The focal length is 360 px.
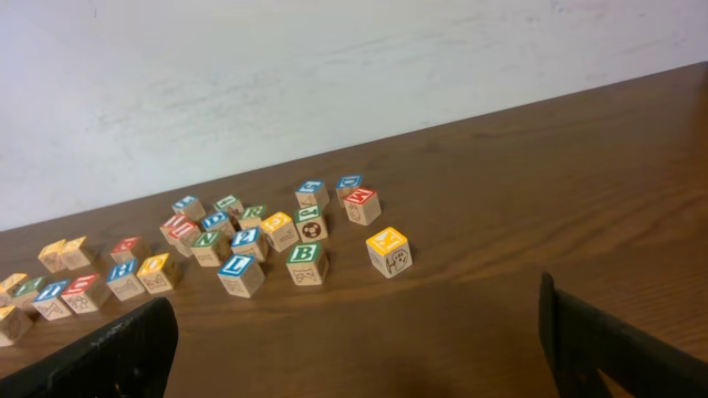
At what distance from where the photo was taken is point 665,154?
1.265ft

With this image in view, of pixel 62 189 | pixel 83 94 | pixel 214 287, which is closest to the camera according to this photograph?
pixel 214 287

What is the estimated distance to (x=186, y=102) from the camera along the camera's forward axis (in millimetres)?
574

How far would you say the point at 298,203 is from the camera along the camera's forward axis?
0.49m

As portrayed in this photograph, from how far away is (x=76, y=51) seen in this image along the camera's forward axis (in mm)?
531

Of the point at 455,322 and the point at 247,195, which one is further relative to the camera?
the point at 247,195

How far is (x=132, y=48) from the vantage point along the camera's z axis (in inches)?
20.88

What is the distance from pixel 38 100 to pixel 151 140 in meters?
0.17

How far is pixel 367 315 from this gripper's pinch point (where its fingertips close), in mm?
219

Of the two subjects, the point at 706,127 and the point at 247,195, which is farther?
the point at 247,195

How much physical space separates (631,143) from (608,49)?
0.719 ft

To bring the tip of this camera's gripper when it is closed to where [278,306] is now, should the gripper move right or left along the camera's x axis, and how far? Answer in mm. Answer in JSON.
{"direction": "left", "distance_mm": 68}

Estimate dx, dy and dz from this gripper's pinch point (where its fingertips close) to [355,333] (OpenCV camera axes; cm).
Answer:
(0.4, 7.6, 19.8)

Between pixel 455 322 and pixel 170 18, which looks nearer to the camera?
pixel 455 322

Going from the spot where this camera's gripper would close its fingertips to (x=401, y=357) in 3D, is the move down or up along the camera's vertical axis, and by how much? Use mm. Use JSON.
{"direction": "down", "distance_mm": 83}

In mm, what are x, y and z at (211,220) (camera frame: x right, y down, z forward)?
(-176, 29, 453)

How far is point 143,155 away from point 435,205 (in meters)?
0.51

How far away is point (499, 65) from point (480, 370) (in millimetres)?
473

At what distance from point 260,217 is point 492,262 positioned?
265 mm

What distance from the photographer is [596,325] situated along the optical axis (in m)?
0.07

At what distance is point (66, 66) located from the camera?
21.35 inches

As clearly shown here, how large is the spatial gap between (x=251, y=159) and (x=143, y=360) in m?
0.58

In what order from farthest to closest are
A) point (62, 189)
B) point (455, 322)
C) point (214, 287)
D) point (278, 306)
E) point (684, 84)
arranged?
point (62, 189)
point (684, 84)
point (214, 287)
point (278, 306)
point (455, 322)

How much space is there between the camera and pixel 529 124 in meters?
0.52

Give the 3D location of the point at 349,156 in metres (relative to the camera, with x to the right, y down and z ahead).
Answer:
(-0.003, -0.067, 0.583)

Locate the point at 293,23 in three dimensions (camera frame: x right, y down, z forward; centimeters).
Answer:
(-8.3, -25.2, 51.9)

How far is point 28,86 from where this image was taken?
555 millimetres
